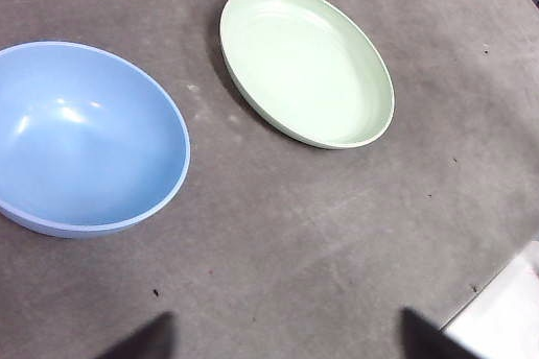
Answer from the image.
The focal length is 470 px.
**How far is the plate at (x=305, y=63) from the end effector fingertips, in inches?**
16.6 in

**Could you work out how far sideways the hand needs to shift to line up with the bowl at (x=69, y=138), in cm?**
Left 15.4 cm

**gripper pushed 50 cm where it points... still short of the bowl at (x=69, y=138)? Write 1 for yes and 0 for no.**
0

